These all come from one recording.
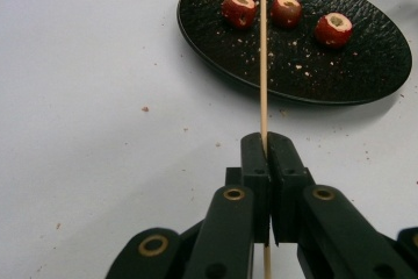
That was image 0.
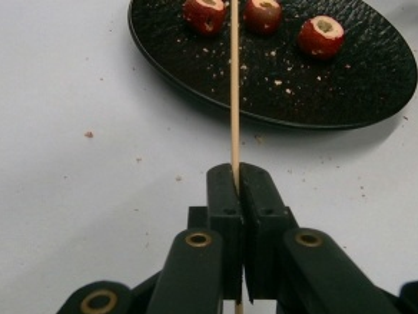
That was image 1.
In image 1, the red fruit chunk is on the right.
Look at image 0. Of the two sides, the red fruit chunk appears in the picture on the right.
